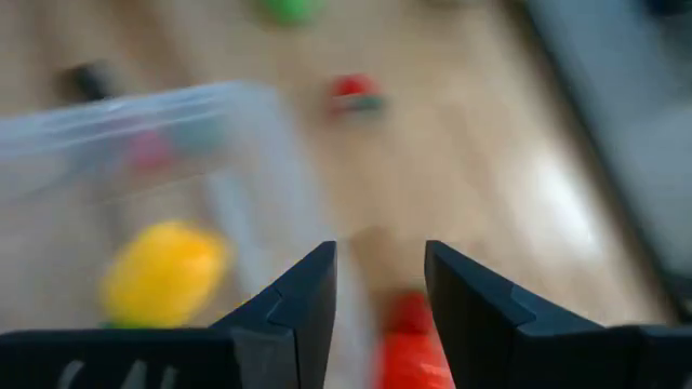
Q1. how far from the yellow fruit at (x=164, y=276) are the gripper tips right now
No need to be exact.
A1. About 12 cm from the yellow fruit at (x=164, y=276).

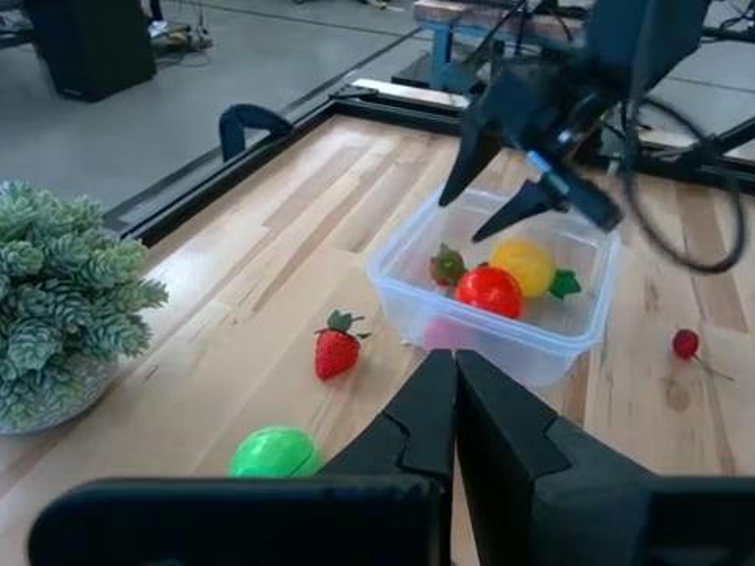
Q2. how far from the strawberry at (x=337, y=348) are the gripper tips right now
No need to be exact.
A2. About 26 cm from the strawberry at (x=337, y=348).

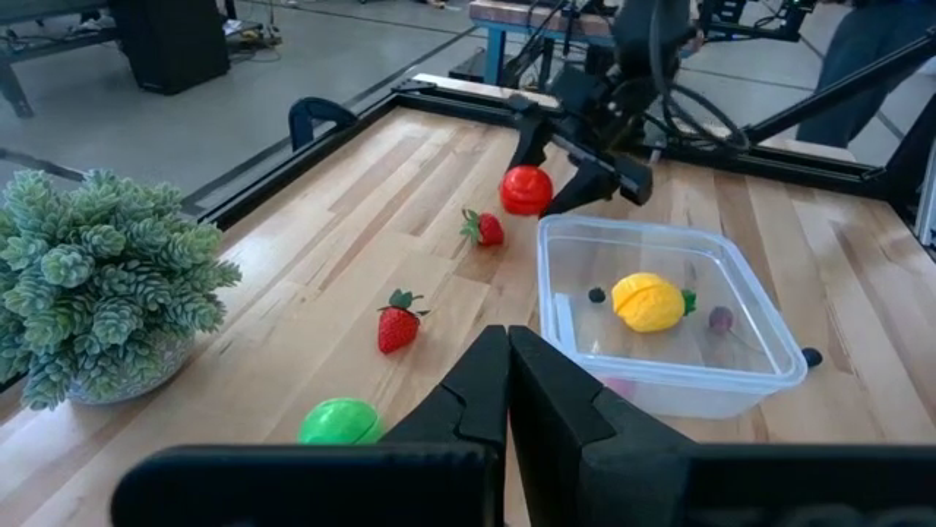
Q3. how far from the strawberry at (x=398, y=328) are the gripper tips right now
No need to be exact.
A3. About 27 cm from the strawberry at (x=398, y=328).

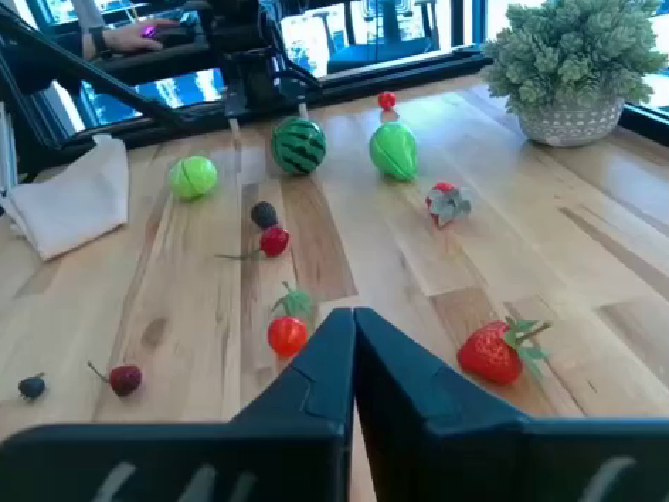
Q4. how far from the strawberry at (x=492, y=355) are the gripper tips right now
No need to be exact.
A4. About 16 cm from the strawberry at (x=492, y=355).

